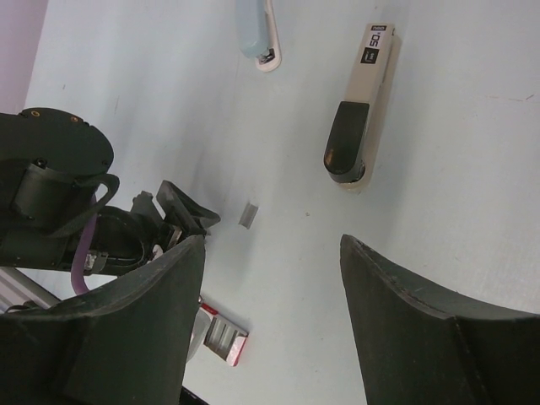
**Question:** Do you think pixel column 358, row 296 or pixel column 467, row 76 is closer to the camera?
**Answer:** pixel column 358, row 296

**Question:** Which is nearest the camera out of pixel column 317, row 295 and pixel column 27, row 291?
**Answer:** pixel column 317, row 295

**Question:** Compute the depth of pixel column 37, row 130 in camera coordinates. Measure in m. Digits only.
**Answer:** 0.207

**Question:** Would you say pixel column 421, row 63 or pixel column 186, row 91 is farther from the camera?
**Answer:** pixel column 186, row 91

